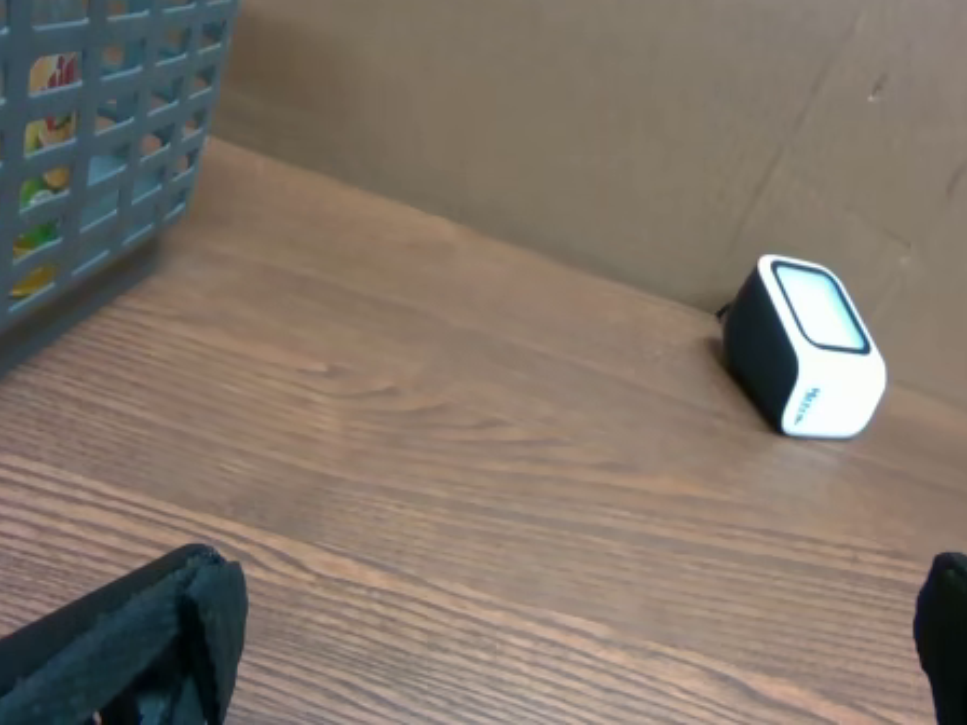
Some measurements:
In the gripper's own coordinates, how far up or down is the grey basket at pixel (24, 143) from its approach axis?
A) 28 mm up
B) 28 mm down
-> A) 28 mm up
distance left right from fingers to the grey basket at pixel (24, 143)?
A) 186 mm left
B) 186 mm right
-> A) 186 mm left
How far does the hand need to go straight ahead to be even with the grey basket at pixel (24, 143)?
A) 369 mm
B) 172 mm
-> B) 172 mm
